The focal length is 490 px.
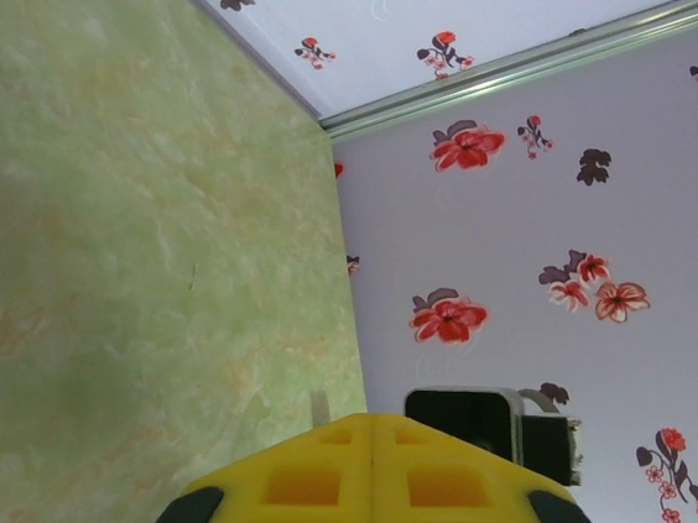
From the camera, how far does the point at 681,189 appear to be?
651 mm

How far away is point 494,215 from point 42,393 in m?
0.627

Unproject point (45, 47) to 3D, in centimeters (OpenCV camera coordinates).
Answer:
(-20.7, -14.6, 33.5)

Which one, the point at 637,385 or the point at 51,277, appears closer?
the point at 51,277

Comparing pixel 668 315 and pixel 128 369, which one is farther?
pixel 668 315

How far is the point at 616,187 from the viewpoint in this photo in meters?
0.683

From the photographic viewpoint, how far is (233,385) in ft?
1.455

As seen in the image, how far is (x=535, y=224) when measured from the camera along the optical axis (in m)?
0.718

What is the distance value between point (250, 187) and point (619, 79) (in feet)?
1.864

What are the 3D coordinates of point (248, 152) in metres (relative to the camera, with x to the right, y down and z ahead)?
(-0.115, -0.125, 0.561)

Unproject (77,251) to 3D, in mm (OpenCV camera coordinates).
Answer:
(-179, -7, 325)

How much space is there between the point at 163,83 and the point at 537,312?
0.562m

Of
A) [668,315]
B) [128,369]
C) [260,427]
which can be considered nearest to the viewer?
[128,369]

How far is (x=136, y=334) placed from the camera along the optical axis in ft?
1.166

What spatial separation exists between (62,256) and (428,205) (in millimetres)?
573

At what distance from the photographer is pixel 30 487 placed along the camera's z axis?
0.267 metres

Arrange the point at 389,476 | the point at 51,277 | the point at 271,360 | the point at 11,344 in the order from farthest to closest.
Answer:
1. the point at 271,360
2. the point at 51,277
3. the point at 11,344
4. the point at 389,476

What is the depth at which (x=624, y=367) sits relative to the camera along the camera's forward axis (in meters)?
0.644

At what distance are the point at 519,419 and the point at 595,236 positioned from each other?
596 millimetres

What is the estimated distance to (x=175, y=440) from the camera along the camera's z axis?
0.367 meters

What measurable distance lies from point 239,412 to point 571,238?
52.2cm

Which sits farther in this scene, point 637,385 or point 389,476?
point 637,385

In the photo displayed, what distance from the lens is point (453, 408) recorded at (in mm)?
183
